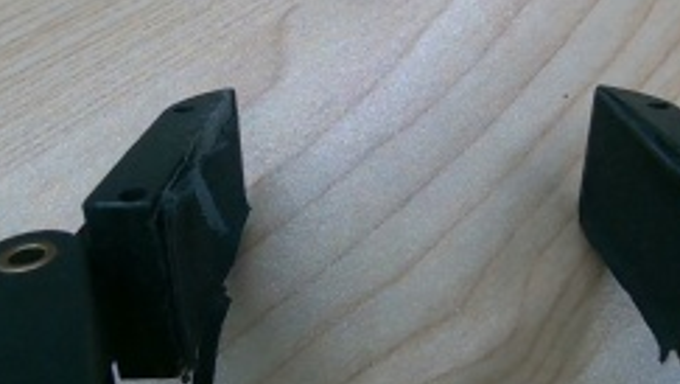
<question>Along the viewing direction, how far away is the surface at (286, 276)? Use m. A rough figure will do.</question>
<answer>0.11 meters</answer>
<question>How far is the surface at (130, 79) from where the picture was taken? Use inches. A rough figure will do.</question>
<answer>5 inches</answer>
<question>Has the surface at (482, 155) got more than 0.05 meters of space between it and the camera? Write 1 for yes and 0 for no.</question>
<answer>1</answer>
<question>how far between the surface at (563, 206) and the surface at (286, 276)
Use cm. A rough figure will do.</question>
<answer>5 centimeters</answer>
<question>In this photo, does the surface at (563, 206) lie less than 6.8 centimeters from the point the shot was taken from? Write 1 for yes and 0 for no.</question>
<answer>0</answer>
